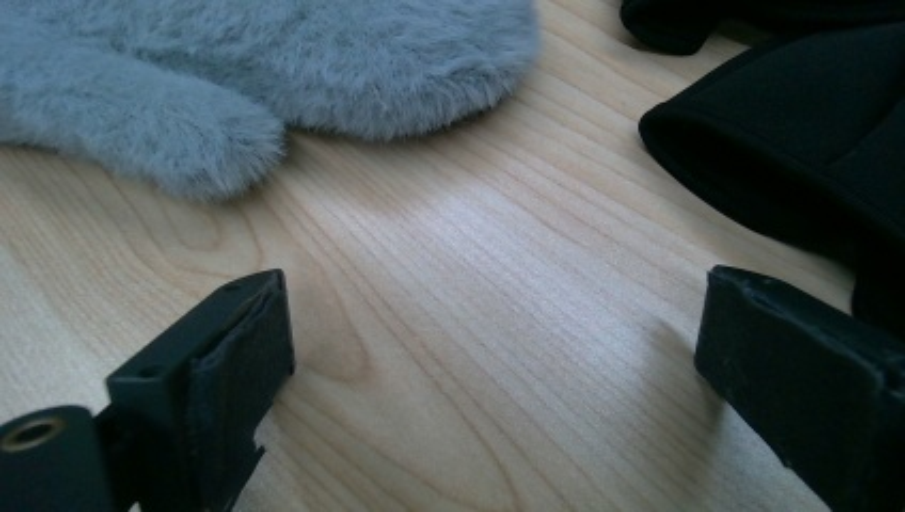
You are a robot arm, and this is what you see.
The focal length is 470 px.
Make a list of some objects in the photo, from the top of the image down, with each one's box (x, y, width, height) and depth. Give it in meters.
1. gray fuzzy mitten: [0, 0, 538, 198], 0.117 m
2. black fabric glove: [640, 23, 265, 316], 0.104 m

